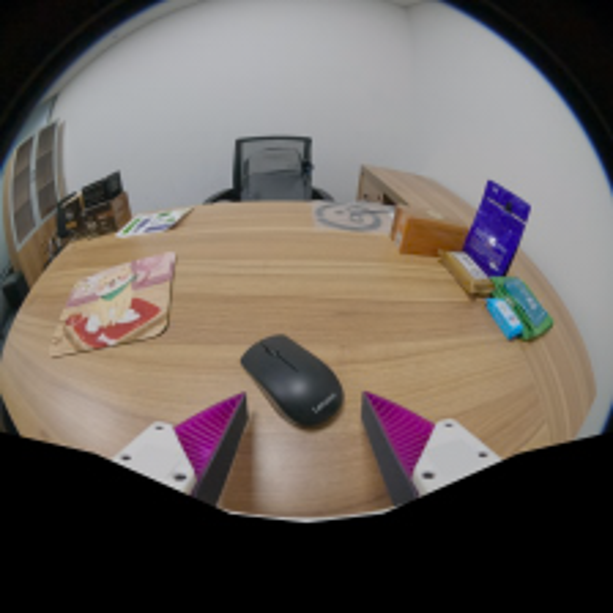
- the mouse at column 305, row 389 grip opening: 5.9 centimeters
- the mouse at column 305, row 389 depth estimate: 18.9 centimeters
